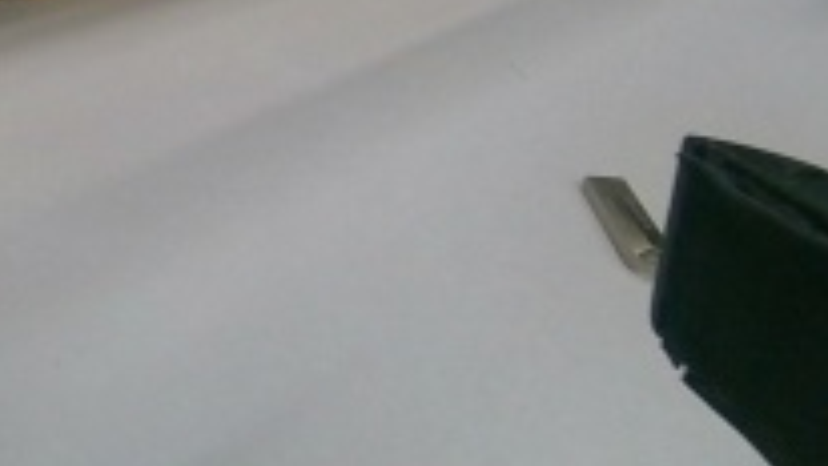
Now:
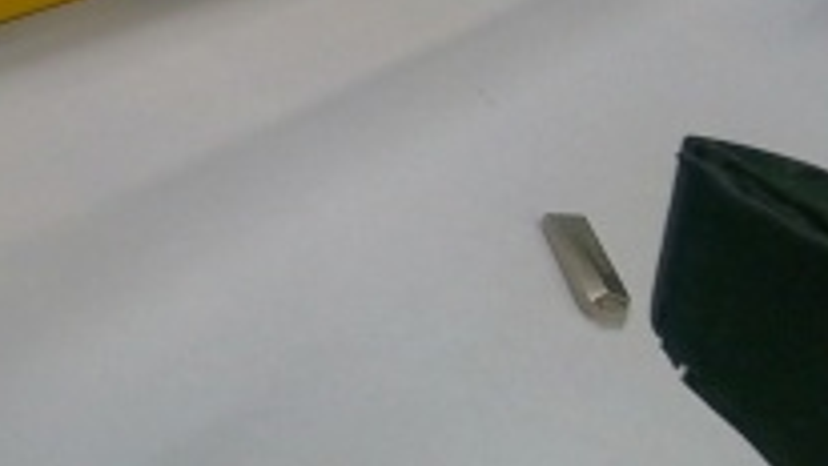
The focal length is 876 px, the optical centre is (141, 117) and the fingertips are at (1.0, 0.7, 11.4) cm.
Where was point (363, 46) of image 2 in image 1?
[395, 23]
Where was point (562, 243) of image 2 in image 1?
[602, 203]
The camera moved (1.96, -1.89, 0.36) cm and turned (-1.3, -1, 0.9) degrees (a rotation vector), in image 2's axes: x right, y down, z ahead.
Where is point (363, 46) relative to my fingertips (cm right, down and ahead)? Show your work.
In image 1: (395, 23)
Lens distortion: small
Without the rotation = (395, 23) rotated by (1.3, 1, -0.9) degrees = (411, -2)
Disparity in x = 411 - 363 = 48 px
Pixels from centre = 411 - 141 = 270 px
Depth = (focal length * move right - pixels from centre * move ahead) / disparity = (876 * 1.96 - 270 * 0.36) / 48 = (1716.96 - 97.2) / 48 = 1619.76 / 48 = 33.7 cm
Right of the camera = (x - centre x) * depth / focal length = (363 - 141) * 33.7 / 876 = 8.5 cm
Down from the camera = (y - centre y) * depth / focal length = (46 - 117) * 33.7 / 876 = -2.7 cm
Offset = (right, down, depth) - fingertips = (8.5, -2.7, 33.7) - (1.0, 0.7, 11.4) = (7.5, -3.4, 22.3) cm
Between the fingers? no
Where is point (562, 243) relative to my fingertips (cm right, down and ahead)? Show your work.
In image 1: (602, 203)
Lens distortion: small
Without the rotation = (602, 203) rotated by (1.3, 1, -0.9) degrees = (622, 176)
Disparity in y = 176 - 243 = -67 px
Pixels from centre = 176 - 117 = 59 px
Depth = (focal length * move down - pixels from centre * move ahead) / disparity = (876 * (-1.89) - 59 * 0.36) / (-67) = (-1655.64 - 21.24) / (-67) = -1676.88 / (-67) = 25.0 cm
Right of the camera = (x - centre x) * depth / focal length = (562 - 141) * 25.0 / 876 = 12.0 cm
Down from the camera = (y - centre y) * depth / focal length = (243 - 117) * 25.0 / 876 = 3.6 cm
Offset = (right, down, depth) - fingertips = (12.0, 3.6, 25.0) - (1.0, 0.7, 11.4) = (11.0, 2.9, 13.6) cm
Between the fingers? no
